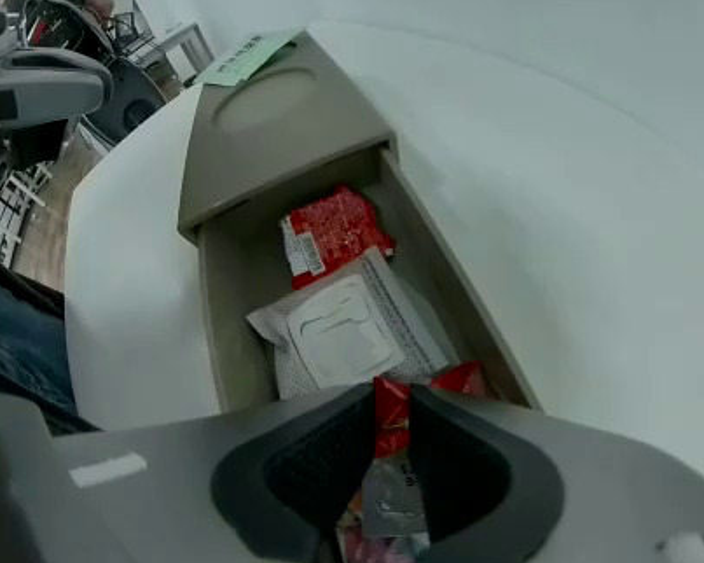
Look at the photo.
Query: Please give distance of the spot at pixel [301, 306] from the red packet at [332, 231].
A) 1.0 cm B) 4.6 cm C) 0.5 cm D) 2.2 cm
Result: B
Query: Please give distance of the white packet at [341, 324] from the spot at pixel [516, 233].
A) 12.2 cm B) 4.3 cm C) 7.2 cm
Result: A
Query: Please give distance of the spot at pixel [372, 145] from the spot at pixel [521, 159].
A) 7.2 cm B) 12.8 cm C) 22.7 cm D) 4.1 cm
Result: B
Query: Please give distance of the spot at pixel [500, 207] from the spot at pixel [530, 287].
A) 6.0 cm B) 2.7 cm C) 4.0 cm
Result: A
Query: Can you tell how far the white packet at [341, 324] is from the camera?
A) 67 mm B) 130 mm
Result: B
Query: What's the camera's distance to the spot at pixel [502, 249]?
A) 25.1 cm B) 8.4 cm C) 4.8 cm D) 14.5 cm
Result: D
